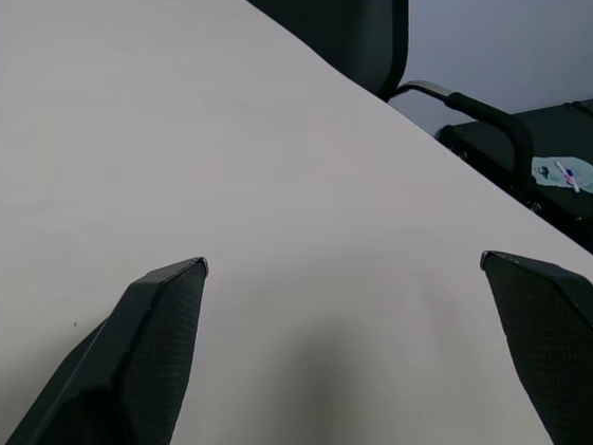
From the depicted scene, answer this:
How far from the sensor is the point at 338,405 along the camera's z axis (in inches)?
4.70

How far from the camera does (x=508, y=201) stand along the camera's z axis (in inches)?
9.25

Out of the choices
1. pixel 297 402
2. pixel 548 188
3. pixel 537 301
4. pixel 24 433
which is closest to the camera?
pixel 24 433

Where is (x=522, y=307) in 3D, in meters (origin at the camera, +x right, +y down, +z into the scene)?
(0.047, 0.018, 0.085)

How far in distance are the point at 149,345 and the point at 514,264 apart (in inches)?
2.94

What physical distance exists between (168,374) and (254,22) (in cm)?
39.1

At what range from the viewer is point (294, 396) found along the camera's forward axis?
11.8 cm

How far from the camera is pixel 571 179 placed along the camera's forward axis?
2.785 feet

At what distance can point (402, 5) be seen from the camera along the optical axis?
80.3cm

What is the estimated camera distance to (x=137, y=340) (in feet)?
0.211

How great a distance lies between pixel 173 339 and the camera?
8.0cm

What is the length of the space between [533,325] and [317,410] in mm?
64

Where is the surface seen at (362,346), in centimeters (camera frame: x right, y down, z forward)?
(2.1, 4.1, 13.5)

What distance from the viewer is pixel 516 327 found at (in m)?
0.088

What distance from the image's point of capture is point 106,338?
2.56 inches

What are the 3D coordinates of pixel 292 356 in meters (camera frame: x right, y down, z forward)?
(-0.001, 0.041, 0.127)

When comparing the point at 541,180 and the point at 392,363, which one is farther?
the point at 541,180

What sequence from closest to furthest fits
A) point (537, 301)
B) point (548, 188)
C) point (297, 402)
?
point (537, 301)
point (297, 402)
point (548, 188)

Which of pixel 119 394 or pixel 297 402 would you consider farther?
pixel 297 402

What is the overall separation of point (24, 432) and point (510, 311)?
3.60 inches

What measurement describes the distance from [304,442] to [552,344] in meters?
0.067

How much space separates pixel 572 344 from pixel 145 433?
0.072m
